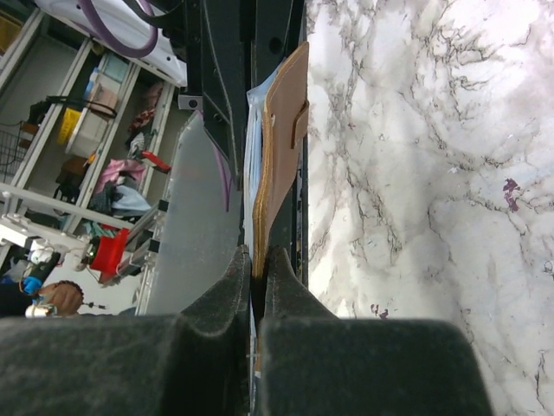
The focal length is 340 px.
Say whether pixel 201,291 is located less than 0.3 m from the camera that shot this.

nope

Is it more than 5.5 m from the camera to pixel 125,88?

nope

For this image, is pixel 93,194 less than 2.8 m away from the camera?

yep

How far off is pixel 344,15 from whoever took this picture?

0.50 m

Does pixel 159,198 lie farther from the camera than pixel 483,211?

yep

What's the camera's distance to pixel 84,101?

2.15 m

